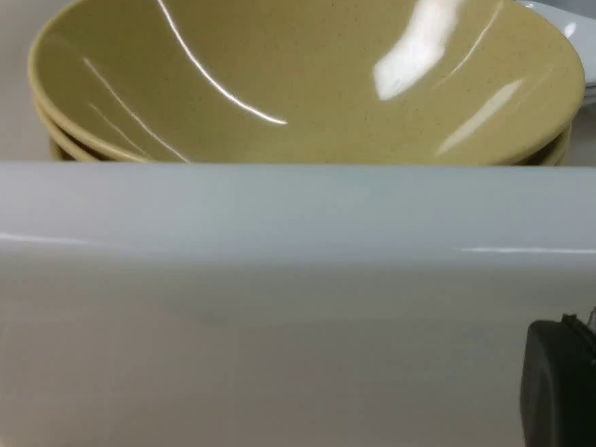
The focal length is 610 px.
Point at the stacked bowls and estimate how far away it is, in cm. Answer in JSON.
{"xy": [294, 60], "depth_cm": 34.0}
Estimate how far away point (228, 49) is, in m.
0.328
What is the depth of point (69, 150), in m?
0.210
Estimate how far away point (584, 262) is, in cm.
12.3
